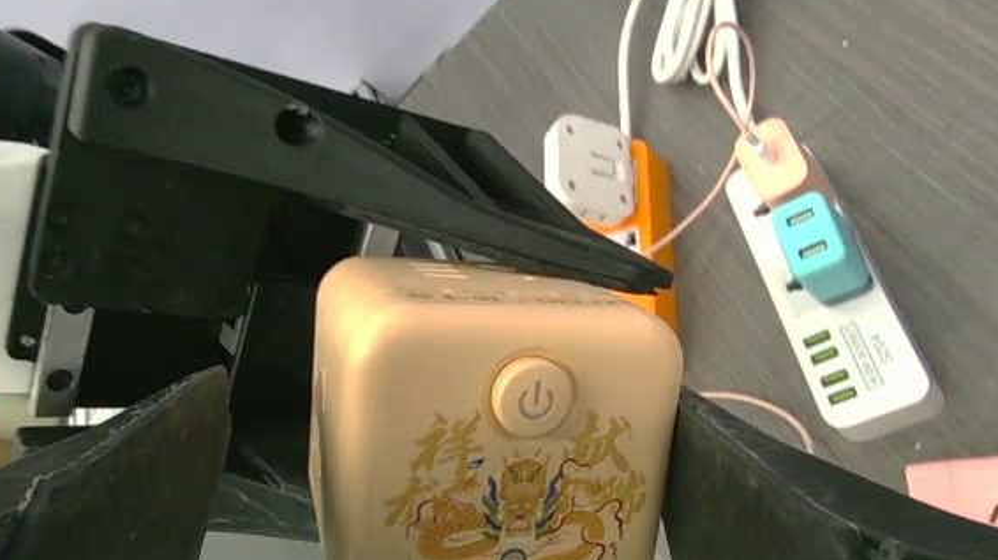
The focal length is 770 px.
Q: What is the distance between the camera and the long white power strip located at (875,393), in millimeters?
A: ~351 millimeters
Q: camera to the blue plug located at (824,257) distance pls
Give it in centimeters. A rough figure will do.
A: ~34 centimeters
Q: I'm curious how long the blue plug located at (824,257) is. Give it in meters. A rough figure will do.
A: ~0.05 meters
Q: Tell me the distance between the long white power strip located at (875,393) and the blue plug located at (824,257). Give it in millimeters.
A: ~69 millimeters
